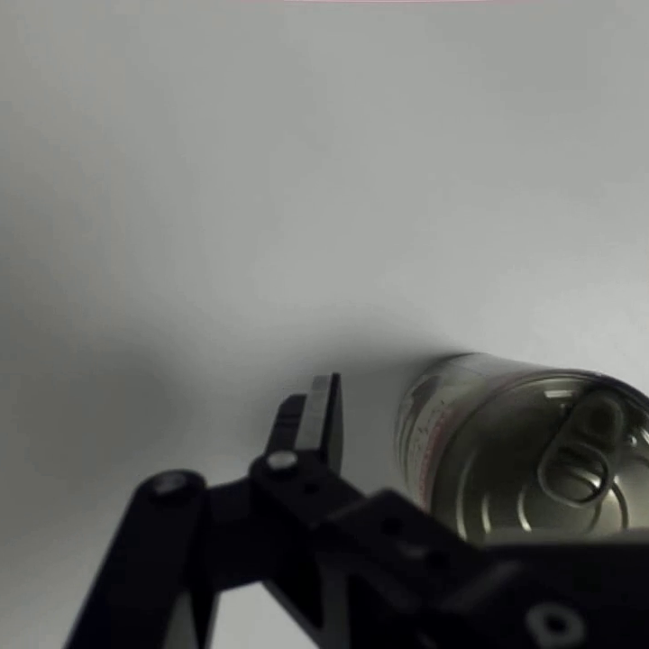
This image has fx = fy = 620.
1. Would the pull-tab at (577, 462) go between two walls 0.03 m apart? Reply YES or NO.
YES
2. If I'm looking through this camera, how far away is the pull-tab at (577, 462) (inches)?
Somewhere near 6.6 in.
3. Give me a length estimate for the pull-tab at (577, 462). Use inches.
1.3 in, roughly.
